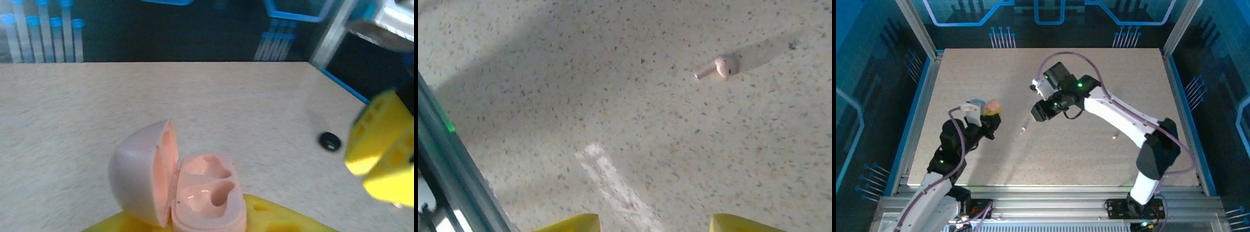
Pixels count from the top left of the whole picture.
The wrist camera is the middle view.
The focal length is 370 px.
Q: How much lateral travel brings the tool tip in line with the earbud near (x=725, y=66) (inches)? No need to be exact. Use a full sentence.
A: Seen from the wrist camera, the earbud near (x=725, y=66) is offset from the fingertips by 2 inches to the right.
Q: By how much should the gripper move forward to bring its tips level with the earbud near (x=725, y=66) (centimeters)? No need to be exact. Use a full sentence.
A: The approach depth from the fingertips to the earbud near (x=725, y=66) is about 19 centimeters.
